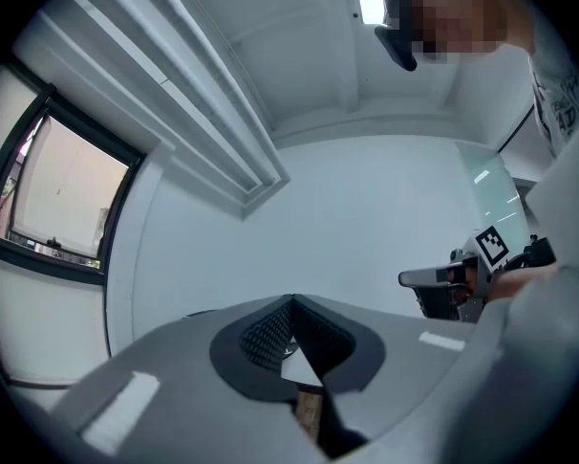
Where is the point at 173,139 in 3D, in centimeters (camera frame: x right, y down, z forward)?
(-78.6, -61.1, 71.0)

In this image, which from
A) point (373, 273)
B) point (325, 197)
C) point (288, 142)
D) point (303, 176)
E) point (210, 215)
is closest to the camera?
point (373, 273)

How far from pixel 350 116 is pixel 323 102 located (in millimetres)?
475

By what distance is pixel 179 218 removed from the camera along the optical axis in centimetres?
85.8

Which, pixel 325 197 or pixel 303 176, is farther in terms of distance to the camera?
pixel 303 176

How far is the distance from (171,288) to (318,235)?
3.826 ft

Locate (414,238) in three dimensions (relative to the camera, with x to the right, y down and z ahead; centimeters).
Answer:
(98.5, 6.2, 92.1)

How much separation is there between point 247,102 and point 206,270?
1.241m

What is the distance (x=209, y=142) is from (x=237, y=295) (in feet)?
4.625

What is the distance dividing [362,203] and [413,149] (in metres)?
0.874

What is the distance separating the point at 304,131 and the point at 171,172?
1.744 metres

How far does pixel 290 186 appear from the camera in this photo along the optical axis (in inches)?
56.97

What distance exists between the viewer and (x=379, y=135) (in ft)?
4.059

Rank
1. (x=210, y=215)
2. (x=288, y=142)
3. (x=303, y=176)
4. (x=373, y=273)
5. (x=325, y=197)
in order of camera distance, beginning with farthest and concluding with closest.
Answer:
(x=288, y=142) > (x=303, y=176) > (x=325, y=197) > (x=210, y=215) > (x=373, y=273)

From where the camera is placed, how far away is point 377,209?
108.1 centimetres

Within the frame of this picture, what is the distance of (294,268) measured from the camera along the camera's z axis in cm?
121.6

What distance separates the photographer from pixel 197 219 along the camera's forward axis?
3.297 ft

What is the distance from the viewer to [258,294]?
1.272 m

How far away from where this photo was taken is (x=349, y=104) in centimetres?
149.5

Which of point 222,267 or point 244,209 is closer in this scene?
point 222,267

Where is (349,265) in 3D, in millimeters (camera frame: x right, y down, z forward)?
(467, 266, 1066)

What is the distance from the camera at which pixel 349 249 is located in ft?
3.600

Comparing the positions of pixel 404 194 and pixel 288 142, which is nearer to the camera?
pixel 404 194
